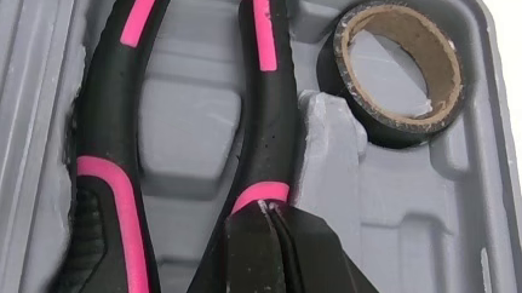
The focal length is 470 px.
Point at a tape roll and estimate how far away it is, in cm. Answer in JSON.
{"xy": [391, 19], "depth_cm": 13.6}
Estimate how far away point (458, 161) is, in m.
0.128
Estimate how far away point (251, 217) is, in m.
0.089
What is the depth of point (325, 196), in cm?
11.1
